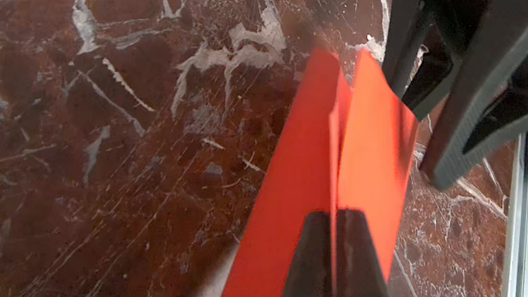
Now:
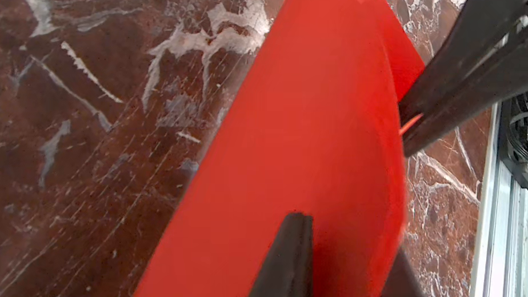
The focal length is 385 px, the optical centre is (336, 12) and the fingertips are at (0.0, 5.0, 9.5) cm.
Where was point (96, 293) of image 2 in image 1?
[131, 280]
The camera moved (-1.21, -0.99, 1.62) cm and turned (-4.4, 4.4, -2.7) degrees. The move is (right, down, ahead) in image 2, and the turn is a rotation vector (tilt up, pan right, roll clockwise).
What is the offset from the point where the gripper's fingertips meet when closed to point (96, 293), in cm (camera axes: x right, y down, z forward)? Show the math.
Same point in image 1: (131, 280)
Lens distortion: small
Without the rotation = (131, 280) rotated by (4.4, -4.4, 2.7) degrees = (91, 239)
Disparity in y = 239 - 293 = -54 px
Pixels from centre = 239 - 12 = 227 px
Depth = (focal length * move down - pixels from centre * move ahead) / disparity = (385 * (-0.99) - 227 * 1.62) / (-54) = (-381.15 - 367.74) / (-54) = -748.89 / (-54) = 13.9 cm
Right of the camera: about -8.7 cm
Down from the camera: about 9.5 cm
From the fingertips = (right, down, depth) - fingertips = (-8.7, 9.5, 13.9) - (0.0, 5.0, 9.5) = (-8.7, 4.5, 4.4) cm
If I closed now, would that point be between the fingertips? no
